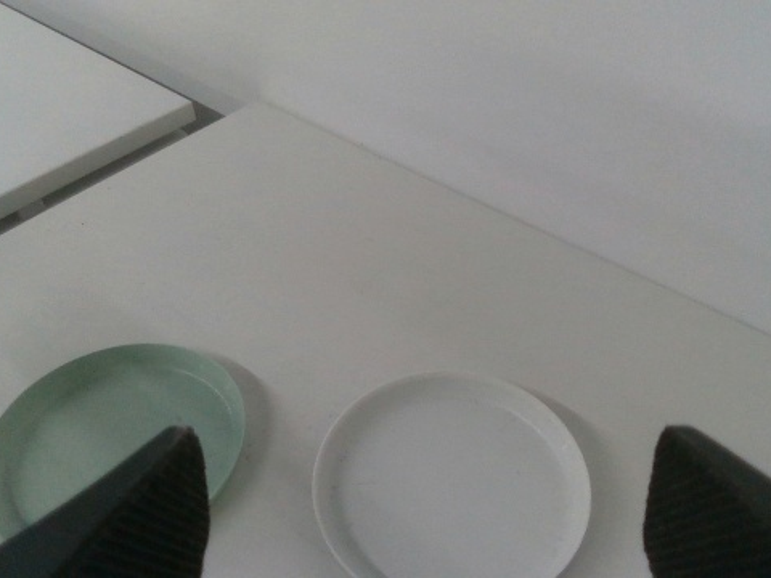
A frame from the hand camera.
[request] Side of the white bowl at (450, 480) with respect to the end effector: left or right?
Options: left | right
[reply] right
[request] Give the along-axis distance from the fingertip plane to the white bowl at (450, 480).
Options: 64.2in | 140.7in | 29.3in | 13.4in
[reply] 13.4in
